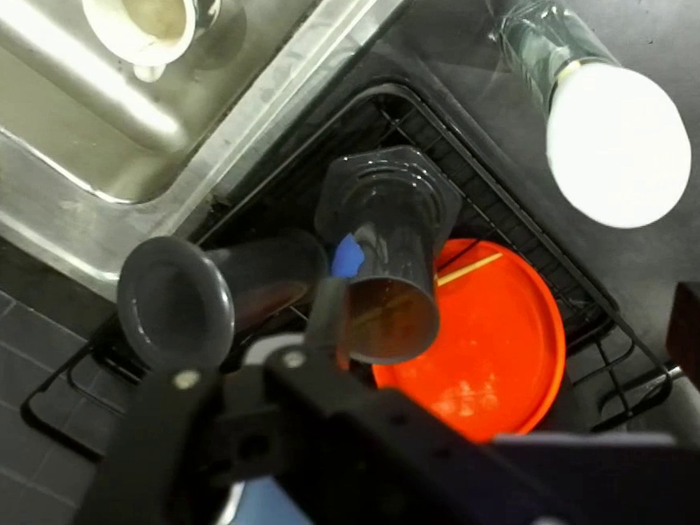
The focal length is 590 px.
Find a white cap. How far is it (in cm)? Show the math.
Position in the image: (618, 146)
Opposite edges: (602, 223), (635, 73)
Size in pixels = √((635 - 602)² + (223 - 73)²) = 154 px
Real size ≈ 5.9 cm
Distance = focal length × real size / size in pixels = 590 × 5.9 / 154 = 22.6 cm
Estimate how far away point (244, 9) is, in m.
0.522
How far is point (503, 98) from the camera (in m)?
0.427
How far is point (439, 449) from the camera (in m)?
0.083
